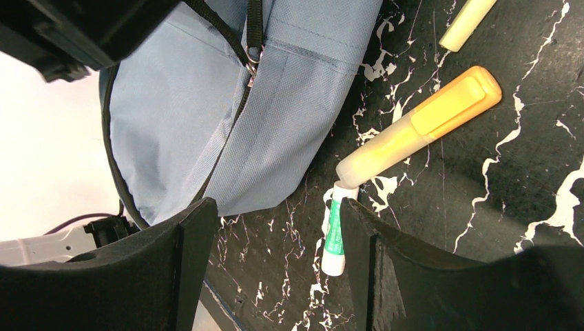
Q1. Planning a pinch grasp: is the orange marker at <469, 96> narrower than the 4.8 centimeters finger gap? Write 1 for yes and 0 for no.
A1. 1

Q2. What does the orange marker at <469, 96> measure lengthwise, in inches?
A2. 4.6 inches.

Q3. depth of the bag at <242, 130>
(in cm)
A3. 17.6 centimeters.

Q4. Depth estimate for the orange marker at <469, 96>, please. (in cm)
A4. 15.7 centimeters.

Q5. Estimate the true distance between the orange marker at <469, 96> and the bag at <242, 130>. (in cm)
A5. 12.6 centimeters.

